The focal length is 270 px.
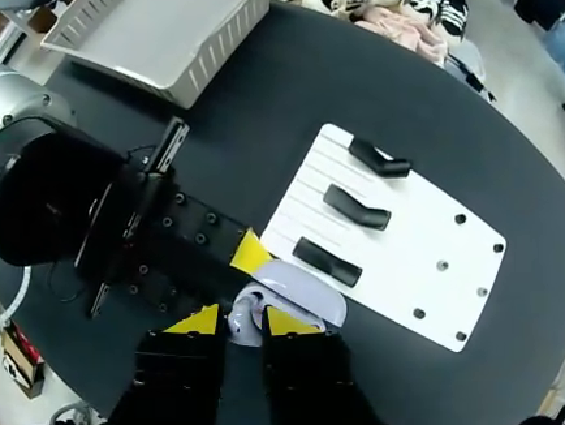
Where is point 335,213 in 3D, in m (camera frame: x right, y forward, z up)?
(0.057, 0.291, -0.001)

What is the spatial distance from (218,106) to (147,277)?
9.91 inches

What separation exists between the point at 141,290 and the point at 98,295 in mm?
36

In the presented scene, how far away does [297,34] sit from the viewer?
33.5 centimetres

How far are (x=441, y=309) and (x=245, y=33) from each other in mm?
441

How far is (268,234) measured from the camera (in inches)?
11.43

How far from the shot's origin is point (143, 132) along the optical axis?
1.041 feet

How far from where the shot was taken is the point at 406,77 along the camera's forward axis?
12.71 inches

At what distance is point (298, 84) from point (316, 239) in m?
0.193

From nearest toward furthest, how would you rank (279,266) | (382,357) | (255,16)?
(279,266)
(382,357)
(255,16)

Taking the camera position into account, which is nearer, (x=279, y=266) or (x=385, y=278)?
(x=279, y=266)

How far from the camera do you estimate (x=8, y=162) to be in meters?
0.061

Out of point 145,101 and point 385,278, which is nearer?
point 385,278

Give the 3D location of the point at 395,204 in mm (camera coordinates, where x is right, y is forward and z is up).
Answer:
(127, 291, 9)

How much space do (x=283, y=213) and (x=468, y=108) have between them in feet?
1.034

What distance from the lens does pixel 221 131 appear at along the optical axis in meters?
0.315

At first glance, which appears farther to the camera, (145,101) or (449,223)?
(145,101)

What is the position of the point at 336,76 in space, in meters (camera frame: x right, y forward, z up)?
(0.075, 0.323, 0.175)

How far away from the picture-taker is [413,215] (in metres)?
0.289

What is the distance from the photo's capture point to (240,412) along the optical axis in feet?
0.885

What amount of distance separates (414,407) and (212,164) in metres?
0.411

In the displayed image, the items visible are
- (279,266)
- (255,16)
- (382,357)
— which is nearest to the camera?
(279,266)

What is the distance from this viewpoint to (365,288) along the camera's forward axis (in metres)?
0.281
